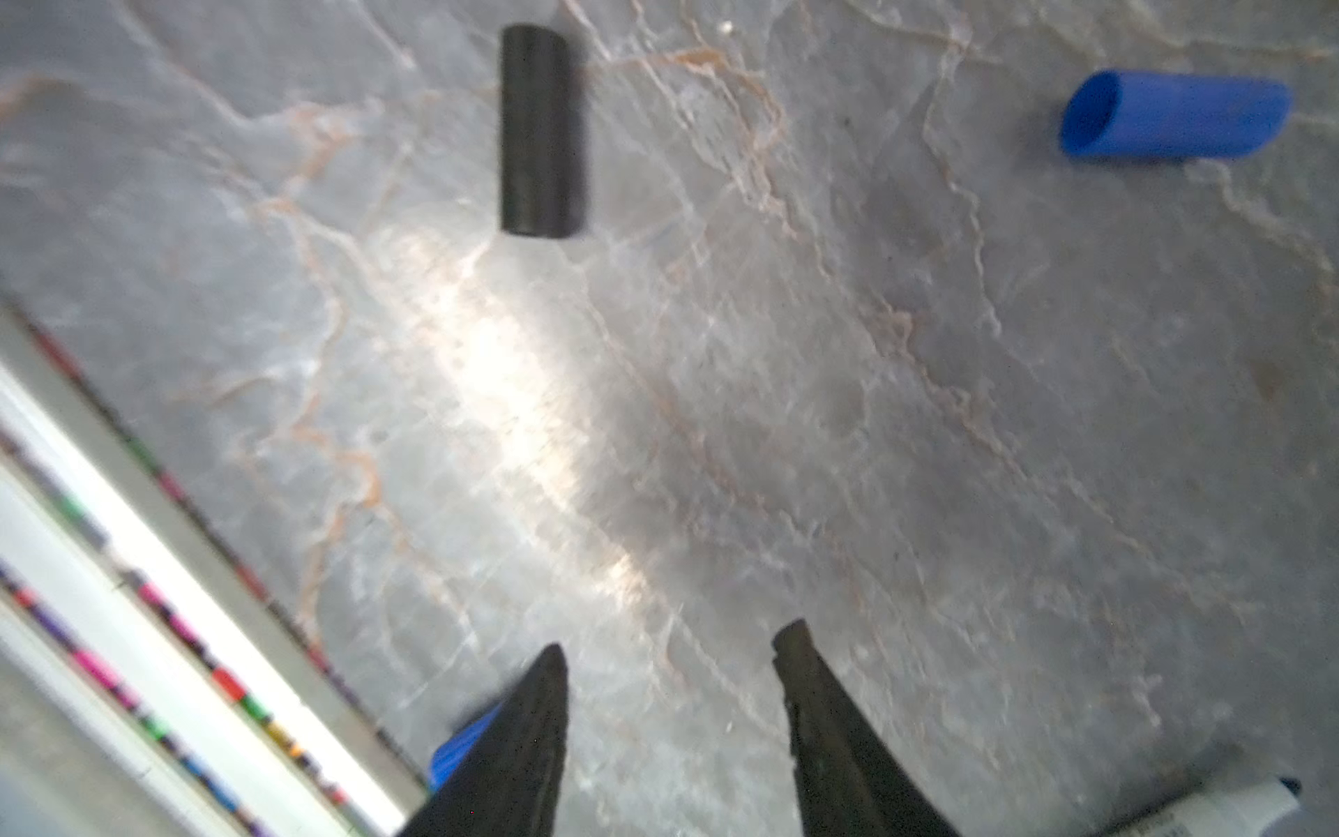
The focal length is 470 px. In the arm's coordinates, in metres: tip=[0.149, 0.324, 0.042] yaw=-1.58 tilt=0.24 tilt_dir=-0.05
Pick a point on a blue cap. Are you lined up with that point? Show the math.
Blue cap: pixel (1173, 113)
Spot straight below the gripper: (671, 580)
Gap right in the image ≈ 0.097 m
Gap up in the image ≈ 0.101 m
Image right, in the arm's axes = (cos(yaw), sin(yaw)) = (cos(-1.58), sin(-1.58)) = (-0.009, -1.000)
Image up, in the arm's axes = (-sin(yaw), cos(yaw)) = (1.000, -0.009)
Move = gap right · image right + gap up · image up = 0.097 · (-0.009, -1.000) + 0.101 · (1.000, -0.009) = (0.100, -0.098) m
Target = tip + move = (0.149, 0.324) + (0.100, -0.098) = (0.249, 0.226) m
Distance to move = √(0.100² + (-0.098)²) = 0.140 m
Lined up (within 0.02 m)? 0.140 ≥ 0.02, so no
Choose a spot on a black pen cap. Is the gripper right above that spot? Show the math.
Black pen cap: pixel (542, 130)
Spot straight below the gripper: (671, 580)
Gap right in the image ≈ -0.024 m
Gap up in the image ≈ 0.098 m
Image right, in the arm's axes = (cos(yaw), sin(yaw)) = (cos(-1.58), sin(-1.58)) = (-0.009, -1.000)
Image up, in the arm's axes = (-sin(yaw), cos(yaw)) = (1.000, -0.009)
Move = gap right · image right + gap up · image up = -0.024 · (-0.009, -1.000) + 0.098 · (1.000, -0.009) = (0.098, 0.023) m
Target = tip + move = (0.149, 0.324) + (0.098, 0.023) = (0.247, 0.347) m
Distance to move = √(0.098² + 0.023²) = 0.101 m
Lined up (within 0.02 m)? 0.101 ≥ 0.02, so no
